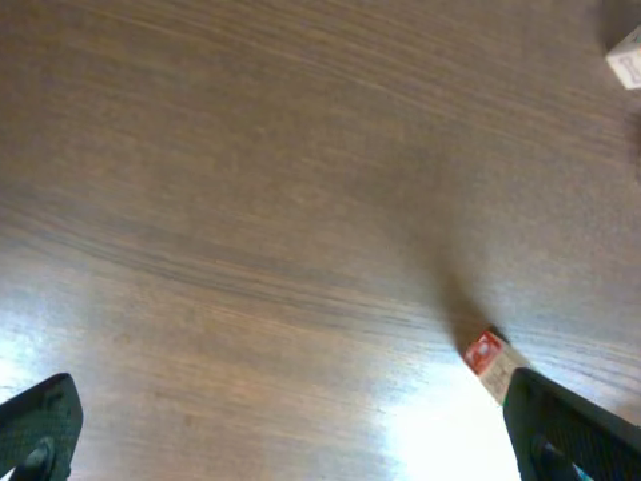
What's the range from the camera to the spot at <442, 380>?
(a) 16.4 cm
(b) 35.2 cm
b

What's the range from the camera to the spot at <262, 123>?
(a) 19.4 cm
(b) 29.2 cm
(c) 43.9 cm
b

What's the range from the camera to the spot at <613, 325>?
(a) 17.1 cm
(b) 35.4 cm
b

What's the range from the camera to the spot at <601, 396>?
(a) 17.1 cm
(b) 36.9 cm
b

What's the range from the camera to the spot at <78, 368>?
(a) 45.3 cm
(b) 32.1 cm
b

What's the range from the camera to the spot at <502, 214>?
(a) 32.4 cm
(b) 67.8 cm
a

